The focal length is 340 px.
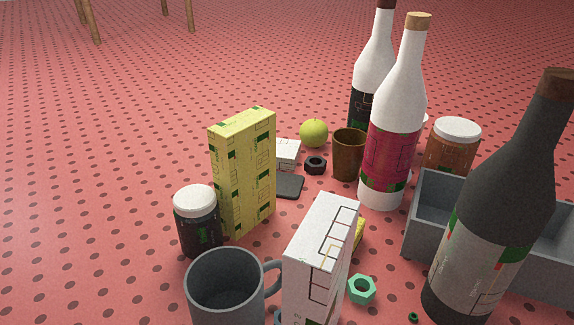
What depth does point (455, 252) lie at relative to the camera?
0.355 metres

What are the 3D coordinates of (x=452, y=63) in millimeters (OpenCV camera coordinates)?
(588, -352, 1215)

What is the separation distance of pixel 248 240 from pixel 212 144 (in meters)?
0.164

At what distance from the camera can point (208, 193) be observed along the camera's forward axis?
45.3 centimetres

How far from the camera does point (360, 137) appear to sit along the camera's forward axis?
2.058 feet

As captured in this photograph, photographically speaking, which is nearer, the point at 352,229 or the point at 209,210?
the point at 352,229

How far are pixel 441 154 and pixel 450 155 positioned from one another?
0.014 metres

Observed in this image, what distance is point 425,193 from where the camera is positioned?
1.873ft

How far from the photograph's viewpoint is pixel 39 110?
2.803 feet

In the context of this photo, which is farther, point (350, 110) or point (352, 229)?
point (350, 110)

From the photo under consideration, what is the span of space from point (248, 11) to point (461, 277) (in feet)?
6.089

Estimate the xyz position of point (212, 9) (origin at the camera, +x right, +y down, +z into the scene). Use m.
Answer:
(-0.418, -0.852, 1.909)

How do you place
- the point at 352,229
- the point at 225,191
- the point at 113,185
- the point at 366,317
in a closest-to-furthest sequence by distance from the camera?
the point at 352,229, the point at 366,317, the point at 225,191, the point at 113,185

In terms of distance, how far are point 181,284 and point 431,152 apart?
471mm

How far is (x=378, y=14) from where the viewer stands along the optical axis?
556mm

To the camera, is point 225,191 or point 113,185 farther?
point 113,185

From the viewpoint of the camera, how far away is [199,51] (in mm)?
1281

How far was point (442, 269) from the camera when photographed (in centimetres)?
37.9

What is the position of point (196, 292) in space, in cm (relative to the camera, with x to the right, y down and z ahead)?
(-10.4, 15.0, 39.4)

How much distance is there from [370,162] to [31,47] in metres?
1.383

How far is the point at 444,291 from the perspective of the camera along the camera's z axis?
0.383 metres

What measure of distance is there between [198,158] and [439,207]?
18.07 inches

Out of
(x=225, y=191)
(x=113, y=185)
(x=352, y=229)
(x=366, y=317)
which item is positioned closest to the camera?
(x=352, y=229)
